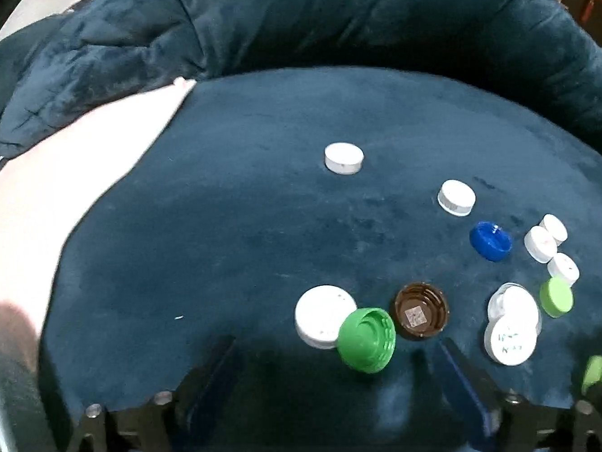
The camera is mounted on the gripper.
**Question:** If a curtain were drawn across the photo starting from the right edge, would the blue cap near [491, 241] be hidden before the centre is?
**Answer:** yes

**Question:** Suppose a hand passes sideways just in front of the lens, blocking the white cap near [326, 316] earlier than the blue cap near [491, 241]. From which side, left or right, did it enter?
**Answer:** left

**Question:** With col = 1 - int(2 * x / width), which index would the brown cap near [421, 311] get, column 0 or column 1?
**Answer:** column 0

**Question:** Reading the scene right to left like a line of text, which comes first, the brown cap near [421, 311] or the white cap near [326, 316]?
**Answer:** the brown cap

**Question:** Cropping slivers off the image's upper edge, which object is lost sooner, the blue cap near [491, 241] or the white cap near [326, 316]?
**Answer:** the blue cap

